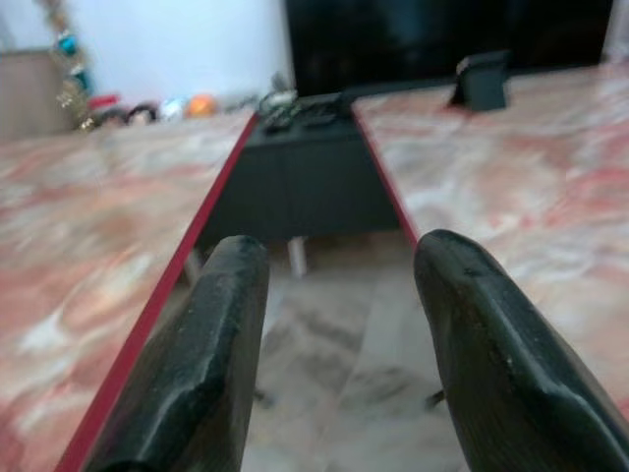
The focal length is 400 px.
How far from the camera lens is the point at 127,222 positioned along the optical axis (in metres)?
0.407

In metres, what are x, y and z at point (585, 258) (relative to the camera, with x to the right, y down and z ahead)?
(0.176, 0.015, 0.262)

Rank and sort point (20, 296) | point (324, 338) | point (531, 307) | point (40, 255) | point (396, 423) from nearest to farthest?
point (531, 307), point (20, 296), point (40, 255), point (396, 423), point (324, 338)

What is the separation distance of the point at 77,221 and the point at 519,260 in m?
0.427

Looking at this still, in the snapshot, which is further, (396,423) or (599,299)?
(396,423)

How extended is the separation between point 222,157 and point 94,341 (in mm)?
364

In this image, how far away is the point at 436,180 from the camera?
0.402m

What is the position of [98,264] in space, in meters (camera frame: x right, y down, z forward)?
(-0.188, 0.024, 0.339)

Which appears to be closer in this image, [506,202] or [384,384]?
[506,202]

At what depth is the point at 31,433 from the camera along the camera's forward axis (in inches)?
7.78

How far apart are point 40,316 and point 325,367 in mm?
940

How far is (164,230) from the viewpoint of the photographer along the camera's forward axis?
0.381m

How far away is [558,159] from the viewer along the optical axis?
41.1 cm

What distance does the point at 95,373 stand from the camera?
23.0 centimetres

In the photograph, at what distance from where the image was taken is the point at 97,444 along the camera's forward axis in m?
0.058

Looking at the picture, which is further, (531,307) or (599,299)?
(599,299)

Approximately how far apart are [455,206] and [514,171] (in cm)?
9.8

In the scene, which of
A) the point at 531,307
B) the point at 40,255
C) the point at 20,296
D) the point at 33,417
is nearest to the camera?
the point at 531,307

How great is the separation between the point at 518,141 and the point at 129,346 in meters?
0.465

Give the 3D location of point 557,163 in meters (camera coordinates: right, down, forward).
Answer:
(0.244, -0.074, 0.404)

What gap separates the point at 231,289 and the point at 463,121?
58.7 centimetres

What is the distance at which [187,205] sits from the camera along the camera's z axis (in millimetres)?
432

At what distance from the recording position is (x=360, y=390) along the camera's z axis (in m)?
1.051
